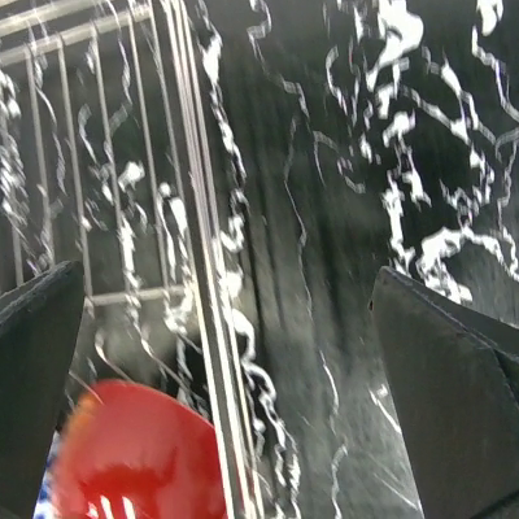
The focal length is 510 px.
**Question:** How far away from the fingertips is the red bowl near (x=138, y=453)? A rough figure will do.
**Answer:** 16 centimeters.

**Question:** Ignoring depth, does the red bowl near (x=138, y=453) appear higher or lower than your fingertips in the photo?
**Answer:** Lower.

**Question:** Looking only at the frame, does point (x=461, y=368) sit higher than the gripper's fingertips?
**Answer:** No.

